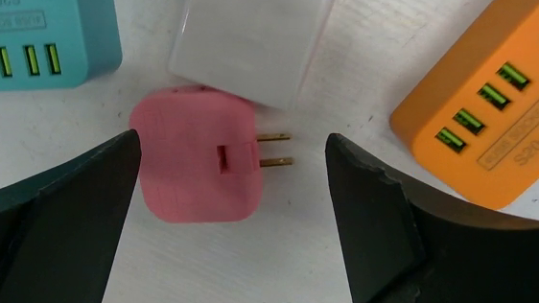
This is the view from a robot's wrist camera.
How far from the camera would you say the pink plug adapter near (199, 174) is? [inches] Its depth is about 6.8 inches.
The white adapter near (259, 4) sideways from the fingers: how far? [inches] It's 0.4 inches right.
The gripper must shift which way to line up with the green USB charger plug, left or right? My answer: left.
How far laterally do the gripper fingers have to travel to be aligned with the pink plug adapter near (199, 174)? [inches] 0.6 inches left to line up with the pink plug adapter near (199, 174).
